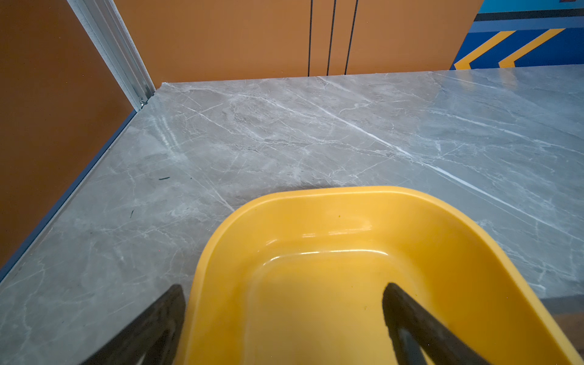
For the fingers to line up with the yellow tub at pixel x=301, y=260, the hand should shift 0.016m right.
Along where the gripper points, the separation between its tips and the yellow tub is 0.066m.
